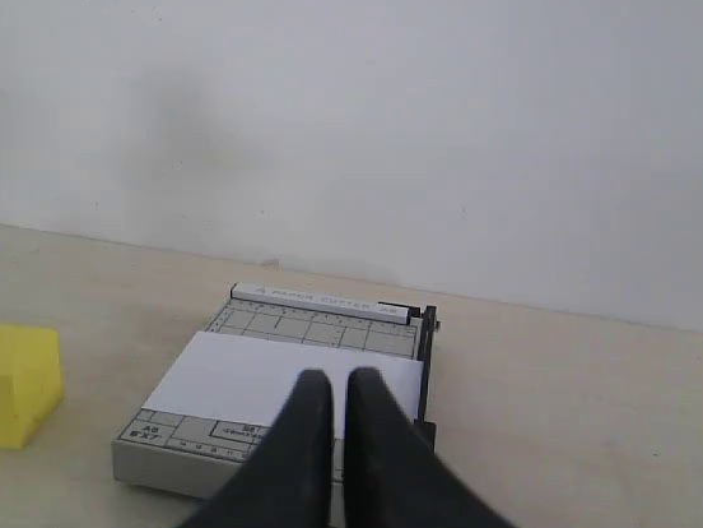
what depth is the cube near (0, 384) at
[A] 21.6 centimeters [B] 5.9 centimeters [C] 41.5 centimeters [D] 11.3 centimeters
[C] 41.5 centimeters
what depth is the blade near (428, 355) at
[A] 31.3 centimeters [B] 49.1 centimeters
[B] 49.1 centimeters
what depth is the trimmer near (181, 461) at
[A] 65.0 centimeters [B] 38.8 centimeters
[B] 38.8 centimeters
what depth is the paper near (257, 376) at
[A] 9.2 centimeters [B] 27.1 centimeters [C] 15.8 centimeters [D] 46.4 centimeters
[D] 46.4 centimeters
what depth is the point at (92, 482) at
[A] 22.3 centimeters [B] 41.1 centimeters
[B] 41.1 centimeters
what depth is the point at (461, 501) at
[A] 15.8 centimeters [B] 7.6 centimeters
[B] 7.6 centimeters
